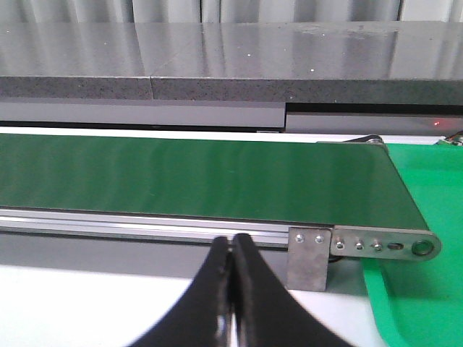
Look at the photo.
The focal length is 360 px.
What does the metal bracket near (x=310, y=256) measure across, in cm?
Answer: around 3.2 centimetres
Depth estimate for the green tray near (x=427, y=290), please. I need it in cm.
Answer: around 30.8 centimetres
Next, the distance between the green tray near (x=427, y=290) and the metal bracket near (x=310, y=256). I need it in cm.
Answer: around 10.8 centimetres
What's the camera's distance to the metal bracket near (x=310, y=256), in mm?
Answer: around 296 millimetres
